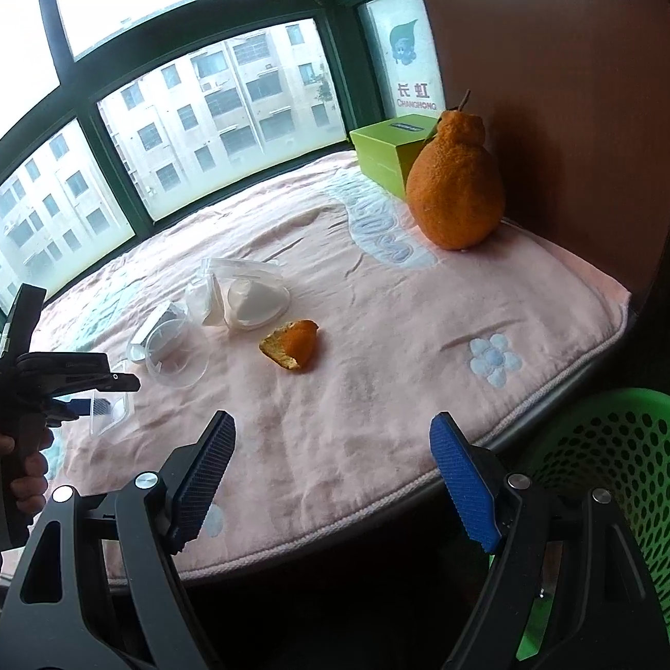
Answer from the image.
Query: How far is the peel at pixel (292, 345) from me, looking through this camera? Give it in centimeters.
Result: It's roughly 25.3 centimeters from the lens.
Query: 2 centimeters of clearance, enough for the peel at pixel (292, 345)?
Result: No.
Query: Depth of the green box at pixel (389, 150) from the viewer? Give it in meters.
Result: Looks like 0.376 meters.
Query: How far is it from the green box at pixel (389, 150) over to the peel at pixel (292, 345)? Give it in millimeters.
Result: Roughly 306 millimeters in a straight line.
